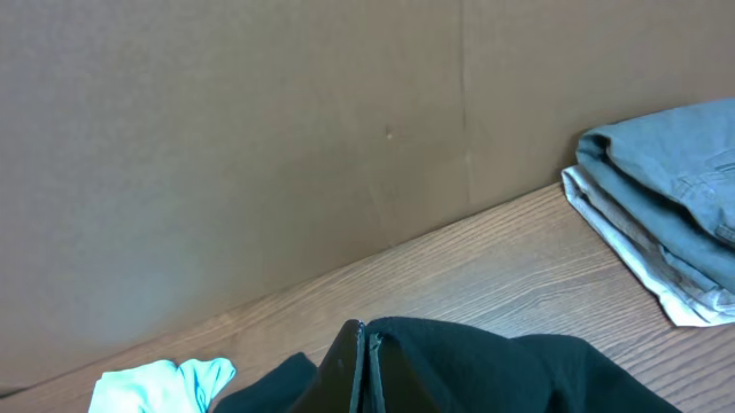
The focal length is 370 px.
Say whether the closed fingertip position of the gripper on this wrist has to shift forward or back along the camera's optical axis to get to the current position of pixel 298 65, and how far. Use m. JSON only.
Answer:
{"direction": "forward", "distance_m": 0.237}

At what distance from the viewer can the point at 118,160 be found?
344 millimetres

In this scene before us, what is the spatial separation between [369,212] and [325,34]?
0.894 ft

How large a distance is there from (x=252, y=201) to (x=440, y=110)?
24.8 centimetres

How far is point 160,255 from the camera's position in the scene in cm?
47.0

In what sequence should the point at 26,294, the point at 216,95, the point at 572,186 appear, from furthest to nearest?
the point at 572,186 > the point at 26,294 > the point at 216,95

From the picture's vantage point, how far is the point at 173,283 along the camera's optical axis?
52.5cm

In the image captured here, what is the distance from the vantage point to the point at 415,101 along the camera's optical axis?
16.28 inches

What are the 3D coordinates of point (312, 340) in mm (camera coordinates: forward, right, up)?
(569, -85, -203)

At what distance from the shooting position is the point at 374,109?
40.1 cm

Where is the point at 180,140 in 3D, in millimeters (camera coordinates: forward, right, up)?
(351, -178, 63)

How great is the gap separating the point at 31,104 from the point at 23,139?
0.04 meters

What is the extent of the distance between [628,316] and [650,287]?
0.05 metres

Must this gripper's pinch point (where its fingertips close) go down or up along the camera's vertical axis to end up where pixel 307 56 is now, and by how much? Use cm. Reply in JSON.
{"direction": "up", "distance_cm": 16.7}

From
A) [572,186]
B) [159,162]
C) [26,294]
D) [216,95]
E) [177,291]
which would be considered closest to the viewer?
[216,95]

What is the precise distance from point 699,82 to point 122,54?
744mm

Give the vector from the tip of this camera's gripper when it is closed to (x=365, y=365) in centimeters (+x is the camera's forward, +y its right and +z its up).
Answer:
(-1.8, 0.0, 0.1)

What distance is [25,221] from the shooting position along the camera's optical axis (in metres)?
0.36

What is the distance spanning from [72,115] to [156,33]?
0.10 m

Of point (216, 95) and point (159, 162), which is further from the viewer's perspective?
point (159, 162)

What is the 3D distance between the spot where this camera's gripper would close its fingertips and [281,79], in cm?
29.4

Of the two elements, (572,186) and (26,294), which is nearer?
(26,294)

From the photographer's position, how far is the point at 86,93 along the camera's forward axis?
0.950 feet

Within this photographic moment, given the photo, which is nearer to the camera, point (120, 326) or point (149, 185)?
point (149, 185)

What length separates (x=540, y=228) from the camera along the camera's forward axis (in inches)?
23.06

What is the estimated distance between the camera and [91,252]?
1.401 feet

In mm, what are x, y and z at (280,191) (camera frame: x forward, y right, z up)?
(447, -105, 20)
